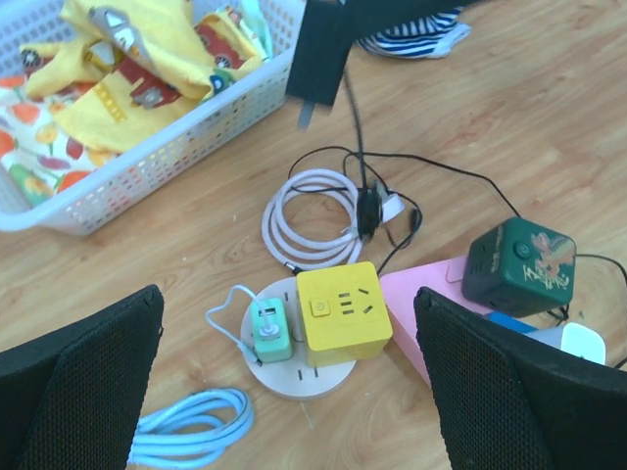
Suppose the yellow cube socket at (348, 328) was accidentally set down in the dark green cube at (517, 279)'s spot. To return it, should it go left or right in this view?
Left

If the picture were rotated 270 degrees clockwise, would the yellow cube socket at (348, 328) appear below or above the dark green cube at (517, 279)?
Below

